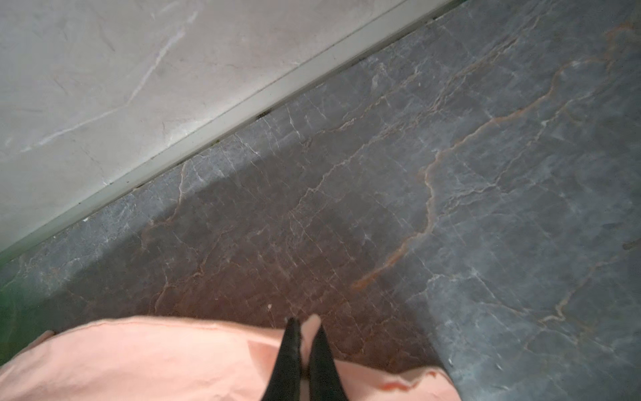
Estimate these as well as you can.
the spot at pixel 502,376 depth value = 15.8 centimeters
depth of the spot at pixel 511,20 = 16.3 centimeters
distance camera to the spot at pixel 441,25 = 17.6 centimeters
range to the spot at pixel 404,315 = 17.7 centimeters
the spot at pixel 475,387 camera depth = 16.2 centimeters
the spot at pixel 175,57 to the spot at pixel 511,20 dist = 25.0 centimeters
